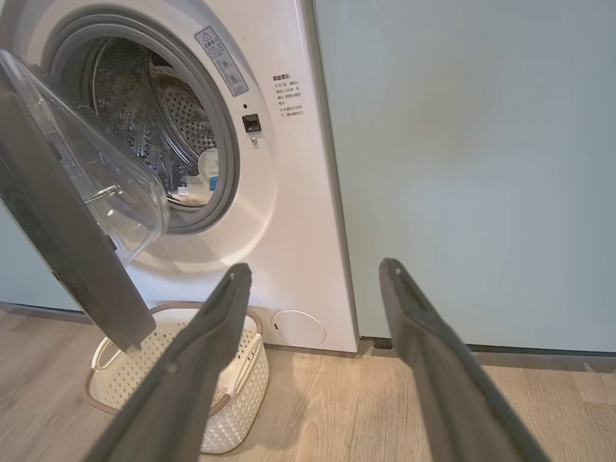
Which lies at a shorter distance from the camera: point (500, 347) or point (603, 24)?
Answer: point (603, 24)
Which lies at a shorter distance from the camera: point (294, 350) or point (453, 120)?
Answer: point (453, 120)
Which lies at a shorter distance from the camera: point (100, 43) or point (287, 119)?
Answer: point (287, 119)
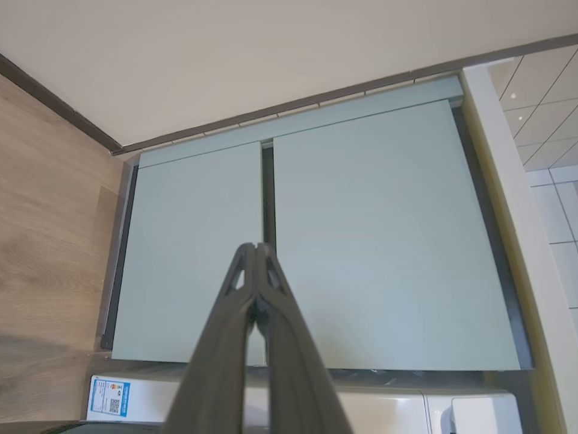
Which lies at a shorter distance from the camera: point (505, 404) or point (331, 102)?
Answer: point (505, 404)
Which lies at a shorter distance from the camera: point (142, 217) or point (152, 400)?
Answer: point (152, 400)
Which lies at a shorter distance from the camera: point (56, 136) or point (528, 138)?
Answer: point (56, 136)
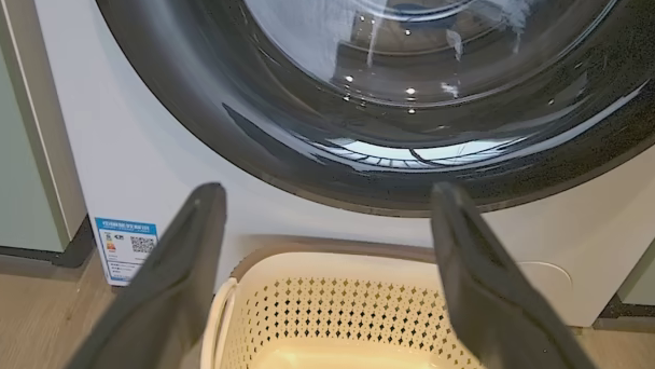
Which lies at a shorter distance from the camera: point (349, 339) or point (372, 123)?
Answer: point (372, 123)
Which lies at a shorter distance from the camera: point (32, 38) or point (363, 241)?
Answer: point (32, 38)
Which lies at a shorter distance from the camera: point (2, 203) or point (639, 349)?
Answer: point (2, 203)
